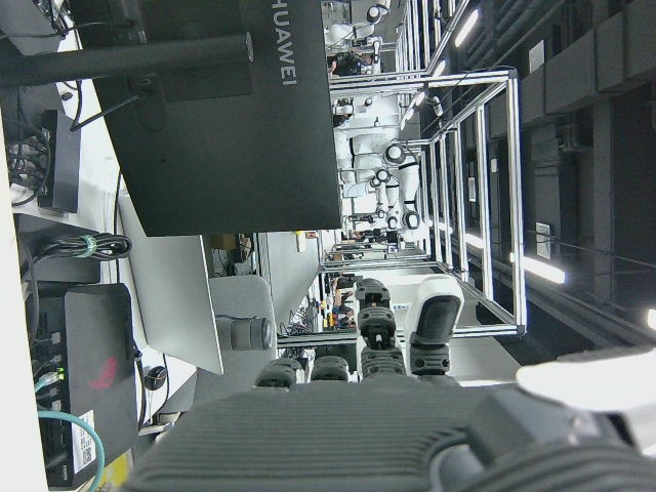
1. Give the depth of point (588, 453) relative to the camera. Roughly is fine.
roughly 6 cm
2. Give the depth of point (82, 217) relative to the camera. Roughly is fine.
roughly 73 cm
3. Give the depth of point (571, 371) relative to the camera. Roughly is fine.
roughly 9 cm
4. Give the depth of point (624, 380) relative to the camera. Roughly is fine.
roughly 8 cm
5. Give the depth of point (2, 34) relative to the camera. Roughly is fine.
roughly 57 cm
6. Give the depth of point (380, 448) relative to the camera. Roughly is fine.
roughly 8 cm
